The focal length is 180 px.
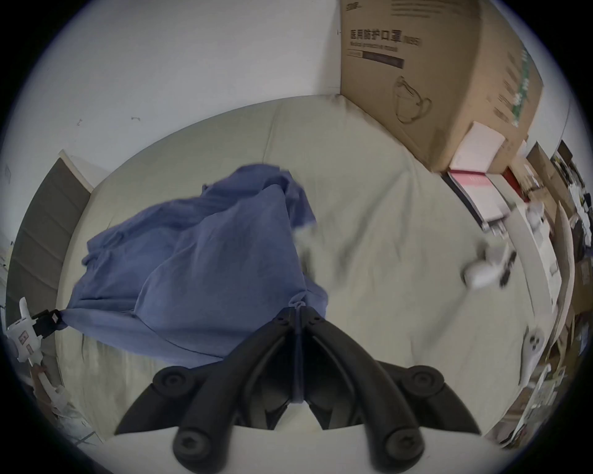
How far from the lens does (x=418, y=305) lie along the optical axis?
0.178 meters

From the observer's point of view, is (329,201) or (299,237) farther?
(329,201)

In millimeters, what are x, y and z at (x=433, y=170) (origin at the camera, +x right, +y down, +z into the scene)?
(310, -152, 300)

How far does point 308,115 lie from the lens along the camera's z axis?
0.446 meters

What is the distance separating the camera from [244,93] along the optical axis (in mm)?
527

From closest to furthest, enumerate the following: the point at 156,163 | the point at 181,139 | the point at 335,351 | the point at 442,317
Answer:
1. the point at 335,351
2. the point at 442,317
3. the point at 156,163
4. the point at 181,139

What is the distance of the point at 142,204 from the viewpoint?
32.4cm

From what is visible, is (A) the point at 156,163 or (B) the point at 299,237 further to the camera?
(A) the point at 156,163

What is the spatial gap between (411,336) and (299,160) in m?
0.344

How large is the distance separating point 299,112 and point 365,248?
48.5 centimetres

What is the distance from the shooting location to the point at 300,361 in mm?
82

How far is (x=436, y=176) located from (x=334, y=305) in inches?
14.16

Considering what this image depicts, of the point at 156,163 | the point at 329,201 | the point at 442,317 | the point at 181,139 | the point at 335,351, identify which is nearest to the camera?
the point at 335,351

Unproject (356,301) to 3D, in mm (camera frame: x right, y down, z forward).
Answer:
(71, 76, 191)

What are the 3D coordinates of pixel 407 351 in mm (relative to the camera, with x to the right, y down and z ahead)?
(132, 136, 152)

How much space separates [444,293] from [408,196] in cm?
17.3

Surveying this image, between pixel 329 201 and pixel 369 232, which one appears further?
pixel 329 201

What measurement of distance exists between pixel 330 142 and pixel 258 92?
1.554ft

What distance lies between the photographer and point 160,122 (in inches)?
19.66

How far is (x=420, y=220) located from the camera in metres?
0.238

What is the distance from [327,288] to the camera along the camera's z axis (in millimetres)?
202

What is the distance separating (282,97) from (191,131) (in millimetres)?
389

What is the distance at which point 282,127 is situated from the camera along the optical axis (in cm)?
41.1
